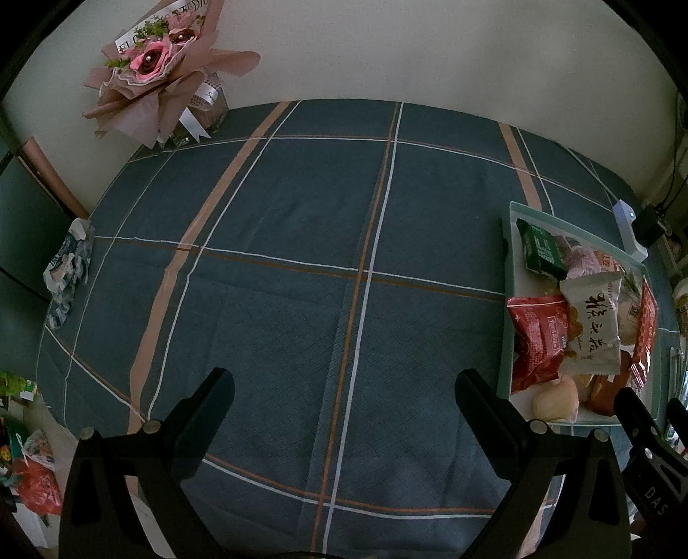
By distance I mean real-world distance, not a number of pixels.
- Q: distance between the spot at x=376, y=382 and the spot at x=194, y=416?
- 6.6 inches
- Point to the tray, then give the depth in inches. If it isn't there, say skip.
- x=508, y=275, 9.1 inches
